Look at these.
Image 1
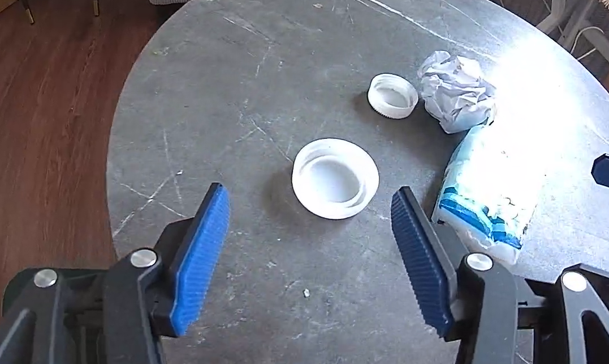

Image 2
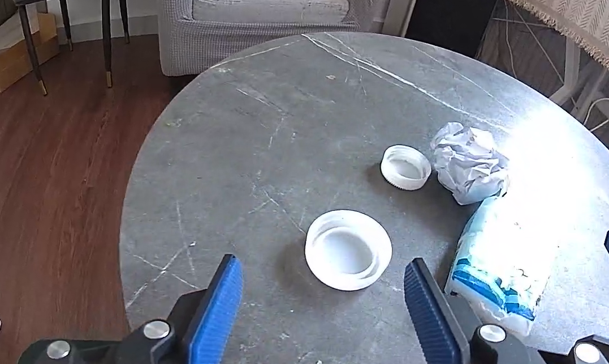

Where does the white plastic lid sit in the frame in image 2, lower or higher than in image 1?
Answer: Lower
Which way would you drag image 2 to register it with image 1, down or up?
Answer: Up
